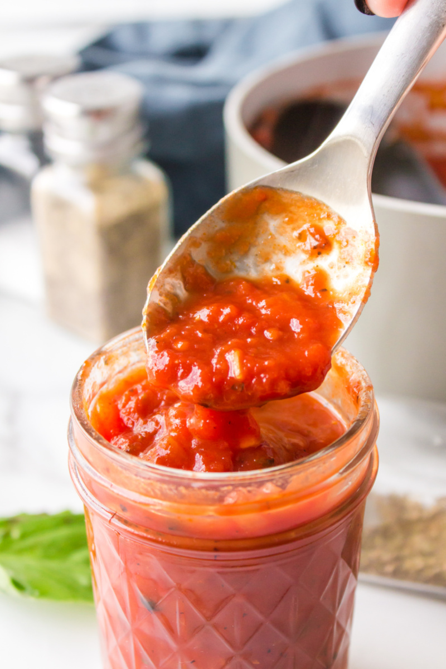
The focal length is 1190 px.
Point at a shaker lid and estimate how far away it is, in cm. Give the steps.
Location: (93, 106)
Endpoints: (44, 113), (141, 98)
Apparent size = √((141 − 44)² + (113 − 98)²) = 98 px
True size ≈ 3.6 cm
Distance from the camera = focal length × true size ÷ apparent size = 1190 × 3.6 ÷ 98 = 43.7 cm
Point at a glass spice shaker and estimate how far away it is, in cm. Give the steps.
Location: (97, 205)
Endpoints: (96, 73), (101, 340)
Apparent size = √((101 − 96)² + (340 − 73)²) = 267 px
True size ≈ 10.2 cm
Distance from the camera = focal length × true size ÷ apparent size = 1190 × 10.2 ÷ 267 = 45.5 cm
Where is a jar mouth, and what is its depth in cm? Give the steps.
Location: (220, 477)
Endpoints: (73, 412), (375, 431)
Apparent size = √((375 − 73)² + (431 − 412)²) = 303 px
True size ≈ 7.2 cm
Distance from the camera = focal length × true size ÷ apparent size = 1190 × 7.2 ÷ 303 = 28.3 cm
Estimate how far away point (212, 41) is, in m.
0.536
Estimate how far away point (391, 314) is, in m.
0.365
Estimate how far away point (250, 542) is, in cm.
27.3
